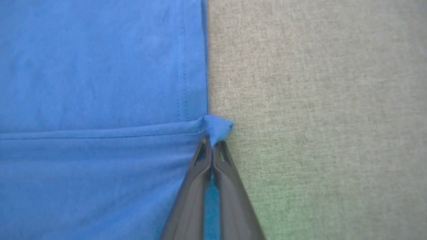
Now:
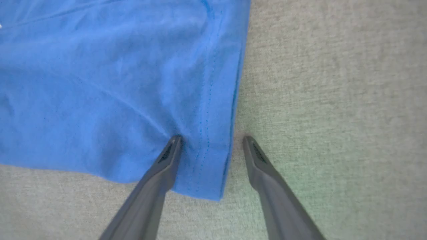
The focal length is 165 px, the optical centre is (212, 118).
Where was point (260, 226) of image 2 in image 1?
out of view
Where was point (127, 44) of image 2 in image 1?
[51, 189]
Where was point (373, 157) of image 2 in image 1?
out of view
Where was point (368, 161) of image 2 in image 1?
out of view
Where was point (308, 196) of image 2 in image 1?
out of view
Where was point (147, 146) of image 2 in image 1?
out of view
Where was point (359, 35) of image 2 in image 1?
[269, 189]
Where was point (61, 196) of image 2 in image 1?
out of view
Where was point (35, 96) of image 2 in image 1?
out of view
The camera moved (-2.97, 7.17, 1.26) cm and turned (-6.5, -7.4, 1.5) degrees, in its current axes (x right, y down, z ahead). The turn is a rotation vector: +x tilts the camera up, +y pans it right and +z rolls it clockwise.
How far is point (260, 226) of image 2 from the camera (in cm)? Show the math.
In image 1: out of view, so can't triangulate
Estimated depth ≈ 9.8 cm
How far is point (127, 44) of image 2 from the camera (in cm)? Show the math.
In image 1: (51, 189)
Lens distortion: too large to triangulate
Estimated depth ≈ 9.0 cm
